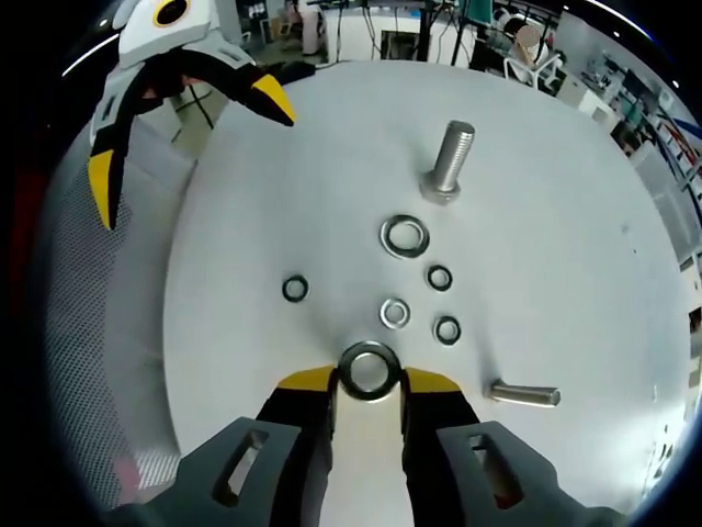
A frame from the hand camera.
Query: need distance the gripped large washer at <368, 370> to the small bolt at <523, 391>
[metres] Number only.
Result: 0.089
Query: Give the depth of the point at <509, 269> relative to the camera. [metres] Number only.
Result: 0.148
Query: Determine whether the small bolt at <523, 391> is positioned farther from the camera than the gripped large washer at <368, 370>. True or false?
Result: false
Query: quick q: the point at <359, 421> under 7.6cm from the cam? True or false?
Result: false
